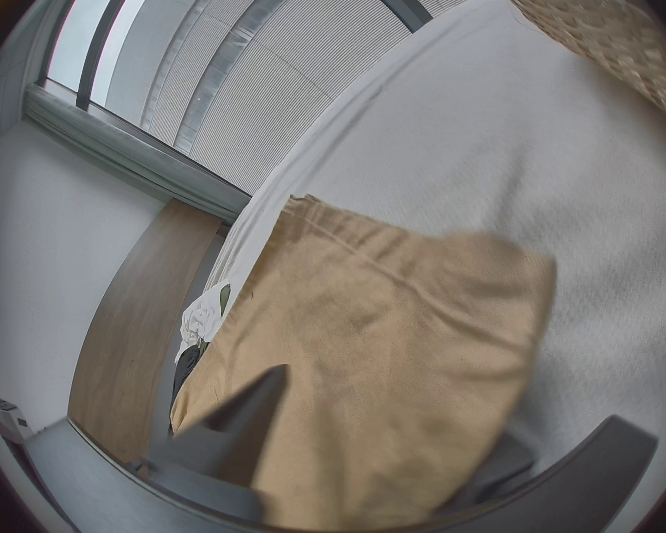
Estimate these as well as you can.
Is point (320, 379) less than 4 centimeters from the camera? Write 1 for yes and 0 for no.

0

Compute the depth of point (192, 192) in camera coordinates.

The camera is 1.03 meters from point (192, 192).

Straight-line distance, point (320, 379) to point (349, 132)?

Around 0.30 meters.

